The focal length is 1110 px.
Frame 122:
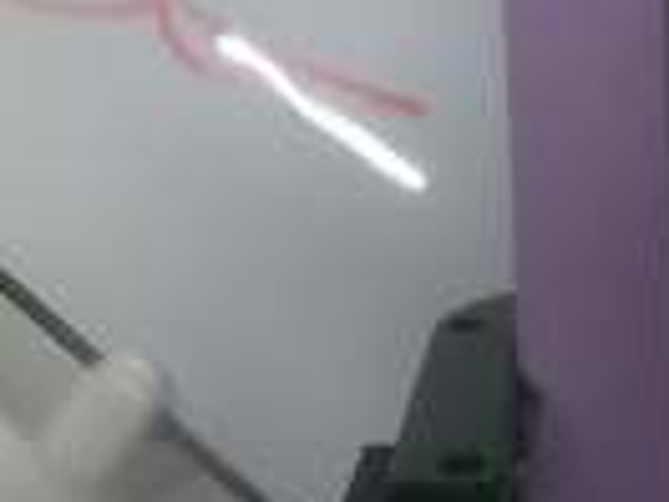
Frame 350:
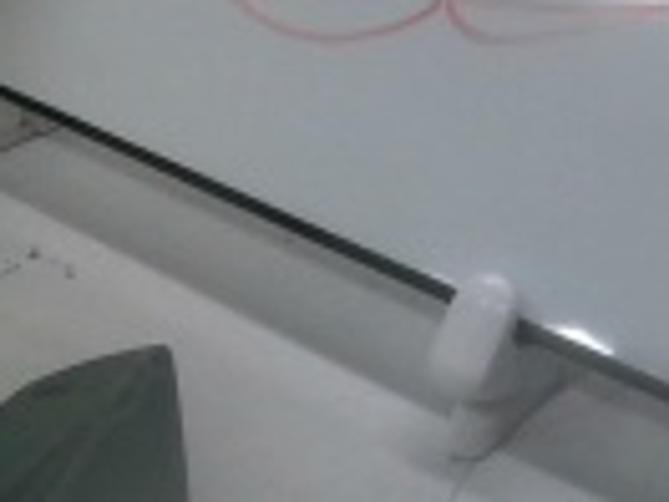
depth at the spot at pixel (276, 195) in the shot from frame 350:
0.23 m
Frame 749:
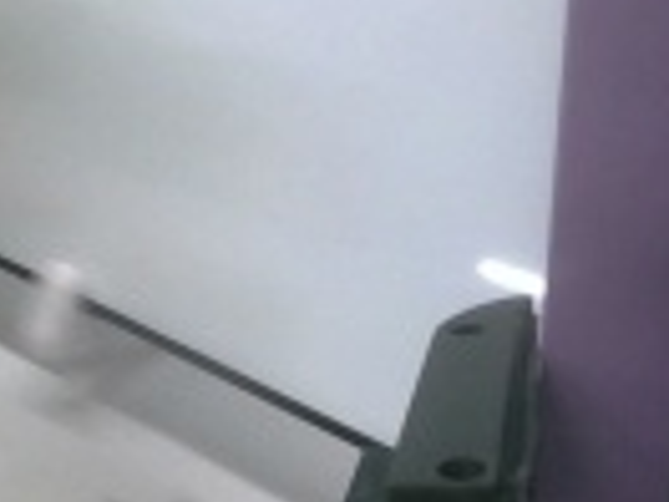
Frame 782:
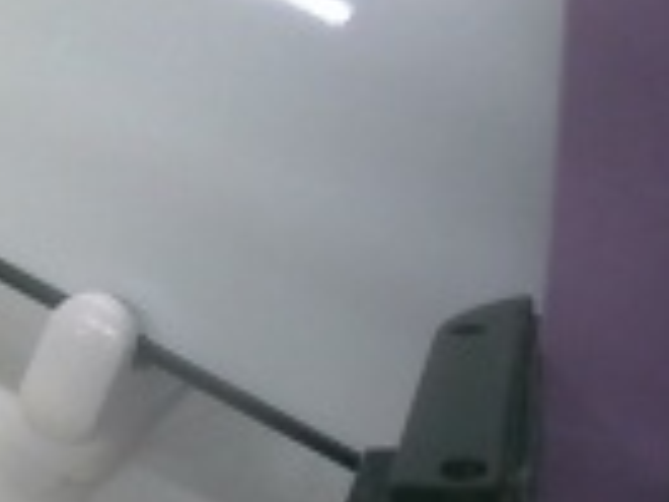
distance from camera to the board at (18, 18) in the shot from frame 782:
0.17 m
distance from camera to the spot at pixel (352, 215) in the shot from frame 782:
0.15 m
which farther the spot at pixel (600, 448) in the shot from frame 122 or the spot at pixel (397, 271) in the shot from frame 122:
the spot at pixel (397, 271) in the shot from frame 122
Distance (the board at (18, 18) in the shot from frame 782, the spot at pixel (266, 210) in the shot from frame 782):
0.04 m
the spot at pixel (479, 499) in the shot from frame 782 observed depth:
0.07 m
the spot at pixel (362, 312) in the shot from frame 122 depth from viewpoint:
0.16 m
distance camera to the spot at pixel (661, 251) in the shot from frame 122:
0.07 m
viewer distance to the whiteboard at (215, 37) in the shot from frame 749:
0.25 m
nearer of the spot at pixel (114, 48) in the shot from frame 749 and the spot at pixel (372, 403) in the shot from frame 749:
the spot at pixel (372, 403) in the shot from frame 749
